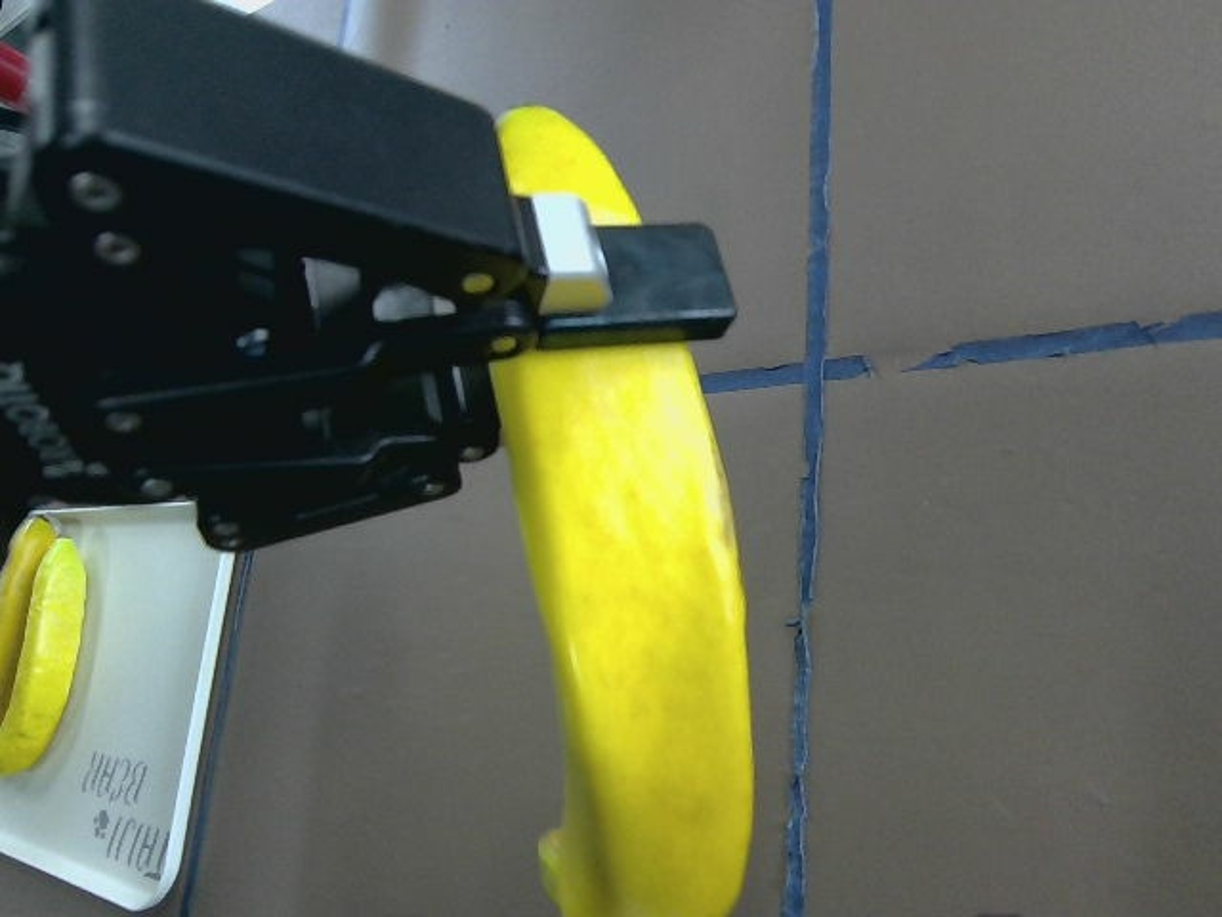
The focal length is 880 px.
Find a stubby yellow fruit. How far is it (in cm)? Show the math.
Position in the image: (608, 430)
Edge pixels: (550, 641), (744, 622)
Apparent size = sqrt((744 - 550)**2 + (641 - 622)**2) = 195 px
Physical size ~ 3.5 cm
Depth = focal length * physical size / apparent size = 880 * 3.5 / 195 = 15.8 cm
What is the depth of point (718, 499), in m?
0.165
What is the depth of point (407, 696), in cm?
48.7
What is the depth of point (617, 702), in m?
0.155
